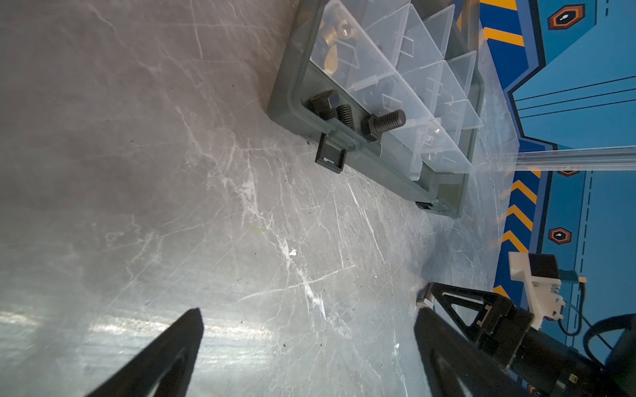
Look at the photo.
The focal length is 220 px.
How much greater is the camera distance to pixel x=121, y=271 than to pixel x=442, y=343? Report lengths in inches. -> 2.0 inches.
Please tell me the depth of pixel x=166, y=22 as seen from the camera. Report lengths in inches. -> 5.4 inches.
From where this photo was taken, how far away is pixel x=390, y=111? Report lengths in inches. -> 9.1 inches.
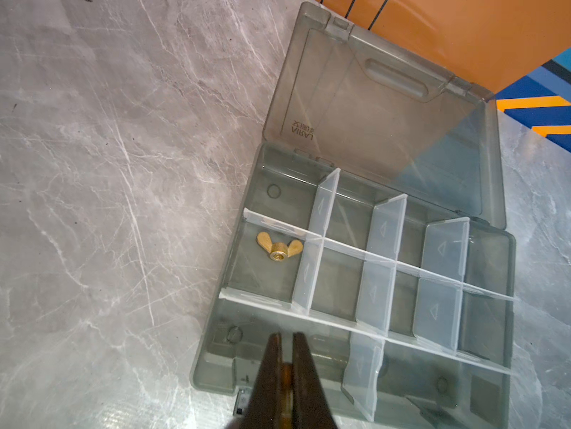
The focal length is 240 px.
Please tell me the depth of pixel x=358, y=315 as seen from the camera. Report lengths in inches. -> 10.0 inches.
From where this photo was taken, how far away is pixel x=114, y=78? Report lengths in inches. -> 9.8 inches.
